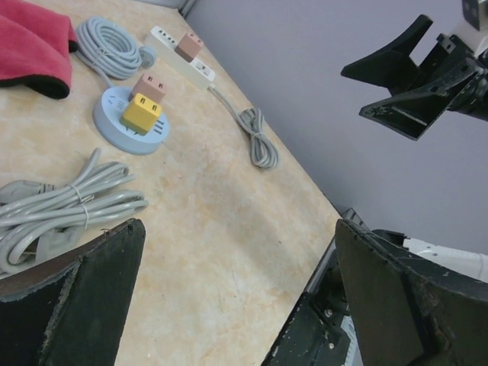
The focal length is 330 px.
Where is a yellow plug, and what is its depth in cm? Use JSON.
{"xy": [141, 113], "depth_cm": 44.0}
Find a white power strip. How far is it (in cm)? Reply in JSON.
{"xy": [195, 72], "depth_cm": 69.6}
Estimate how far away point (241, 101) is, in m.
0.818
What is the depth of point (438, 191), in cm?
77.5
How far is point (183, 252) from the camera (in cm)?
44.1
